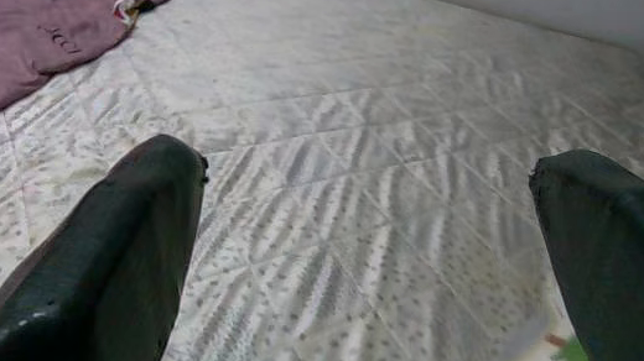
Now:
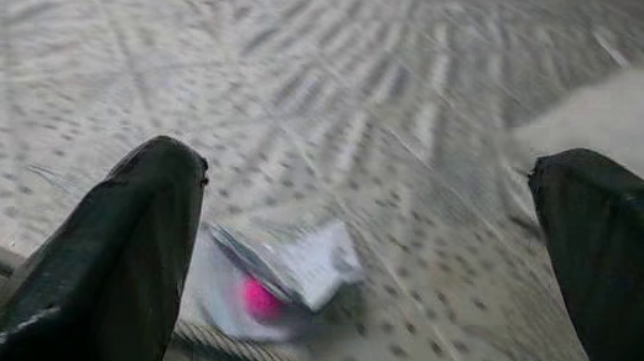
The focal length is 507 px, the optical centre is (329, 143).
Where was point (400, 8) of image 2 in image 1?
[347, 149]
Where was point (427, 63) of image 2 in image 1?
[366, 245]
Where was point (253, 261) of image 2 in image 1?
out of view
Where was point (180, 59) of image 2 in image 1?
hidden
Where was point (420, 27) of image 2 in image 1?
[365, 181]
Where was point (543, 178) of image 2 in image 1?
on the gripper
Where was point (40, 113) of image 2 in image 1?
out of view
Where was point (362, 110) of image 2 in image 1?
[286, 347]
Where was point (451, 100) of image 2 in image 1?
[384, 308]
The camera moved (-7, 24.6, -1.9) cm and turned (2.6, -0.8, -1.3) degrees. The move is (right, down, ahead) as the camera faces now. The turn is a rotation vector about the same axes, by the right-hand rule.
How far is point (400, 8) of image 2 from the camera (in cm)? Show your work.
Same point in image 1: (347, 149)
Lens distortion: small
Without the rotation = (347, 149) rotated by (-2.6, 0.8, 1.3) degrees = (354, 173)
Parallax in y = 173 − 8 = 165 px
Pixels from centre = 173 − 143 = 30 px
Depth = (focal length × move down − pixels from centre × move ahead) ÷ parallax = (507 × 24.6 − 30 × (-1.9)) ÷ 165 = (12472.2 − (-57)) ÷ 165 = 12529.2 ÷ 165 = 75.9 cm
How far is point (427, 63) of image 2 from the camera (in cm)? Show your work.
Same point in image 1: (366, 245)
Lens distortion: small
Without the rotation = (366, 245) rotated by (-2.6, 0.8, 1.3) degrees = (371, 270)
Parallax in y = 270 − 63 = 207 px
Pixels from centre = 270 − 143 = 127 px
Depth = (focal length × move down − pixels from centre × move ahead) ÷ parallax = (507 × 24.6 − 127 × (-1.9)) ÷ 207 = (12472.2 − (-241.3)) ÷ 207 = 12713.5 ÷ 207 = 61.4 cm
